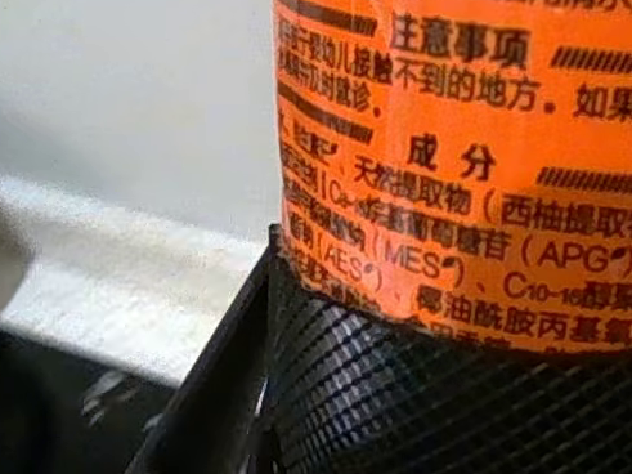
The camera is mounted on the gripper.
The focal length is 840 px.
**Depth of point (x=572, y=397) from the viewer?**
about 6.3 centimetres

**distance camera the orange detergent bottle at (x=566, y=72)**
about 5.6 centimetres

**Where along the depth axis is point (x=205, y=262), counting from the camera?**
about 45.7 centimetres

